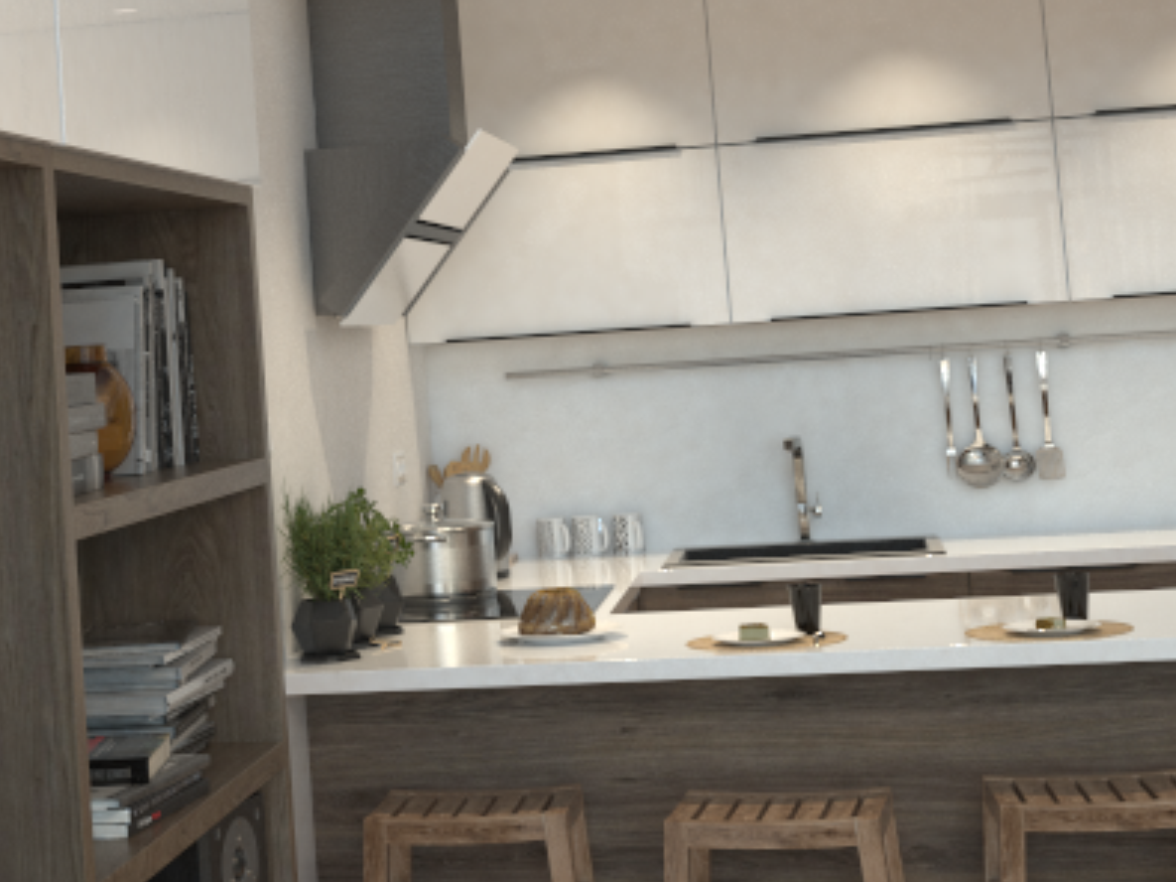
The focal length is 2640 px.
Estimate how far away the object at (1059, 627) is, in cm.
487.2
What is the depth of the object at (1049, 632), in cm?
491.4
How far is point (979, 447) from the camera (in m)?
7.033
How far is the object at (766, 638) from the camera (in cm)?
501.4
